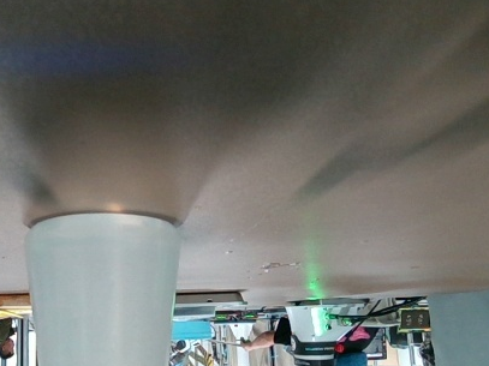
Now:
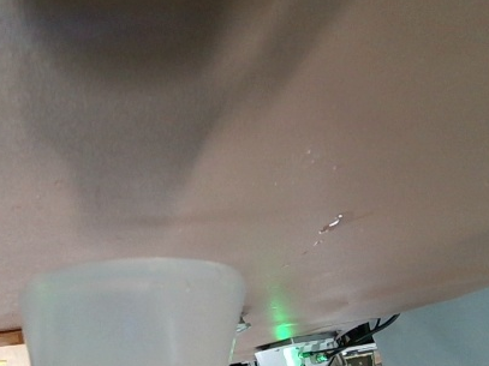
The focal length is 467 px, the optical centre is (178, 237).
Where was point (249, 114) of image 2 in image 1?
hidden
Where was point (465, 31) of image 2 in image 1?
[255, 219]
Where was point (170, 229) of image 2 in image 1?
hidden
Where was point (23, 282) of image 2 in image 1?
[20, 280]
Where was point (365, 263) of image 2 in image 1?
[337, 275]
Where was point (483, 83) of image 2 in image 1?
[310, 229]
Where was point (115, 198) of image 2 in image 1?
hidden
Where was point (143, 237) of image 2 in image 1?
hidden
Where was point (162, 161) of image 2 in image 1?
hidden
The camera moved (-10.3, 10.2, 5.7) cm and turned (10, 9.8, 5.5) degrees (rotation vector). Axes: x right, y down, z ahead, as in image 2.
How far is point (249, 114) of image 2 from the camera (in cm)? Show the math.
In image 1: hidden, so can't triangulate
Depth ≈ 18.8 cm
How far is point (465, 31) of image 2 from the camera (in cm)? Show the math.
In image 1: (255, 219)
Lens distortion: small
With the camera's turn undone = (255, 219) rotated by (-10, -9.8, -5.5) degrees = (176, 297)
Disparity in x = 176 - 465 = -289 px
Pixels from centre = 176 - 178 = -2 px
Depth = (focal length · move right - pixels from centre · move ahead) / disparity = (467 · (-10.3) - (-2) · 5.7) / (-289) = (-4810.1 - (-11.4)) / (-289) = -4798.7 / (-289) = 16.6 cm
